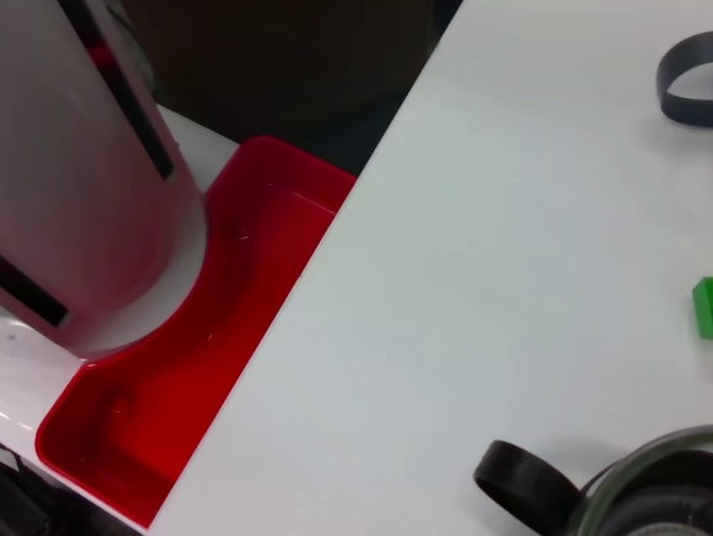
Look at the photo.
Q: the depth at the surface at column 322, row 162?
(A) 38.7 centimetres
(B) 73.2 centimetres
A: (B)
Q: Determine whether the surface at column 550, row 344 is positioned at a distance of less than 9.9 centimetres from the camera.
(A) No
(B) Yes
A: (A)
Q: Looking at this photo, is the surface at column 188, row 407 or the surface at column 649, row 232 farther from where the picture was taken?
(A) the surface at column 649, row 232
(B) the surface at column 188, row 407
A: (B)
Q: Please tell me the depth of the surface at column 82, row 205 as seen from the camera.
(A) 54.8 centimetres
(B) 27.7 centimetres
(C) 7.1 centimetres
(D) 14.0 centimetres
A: (A)
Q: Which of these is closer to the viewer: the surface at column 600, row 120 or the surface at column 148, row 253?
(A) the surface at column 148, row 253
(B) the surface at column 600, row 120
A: (B)
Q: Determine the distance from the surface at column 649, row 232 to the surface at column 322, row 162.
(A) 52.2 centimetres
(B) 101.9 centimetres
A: (A)
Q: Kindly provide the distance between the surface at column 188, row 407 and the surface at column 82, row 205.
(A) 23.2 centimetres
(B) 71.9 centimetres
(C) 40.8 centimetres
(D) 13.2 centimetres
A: (A)
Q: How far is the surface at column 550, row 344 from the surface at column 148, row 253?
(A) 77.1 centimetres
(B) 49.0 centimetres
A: (B)
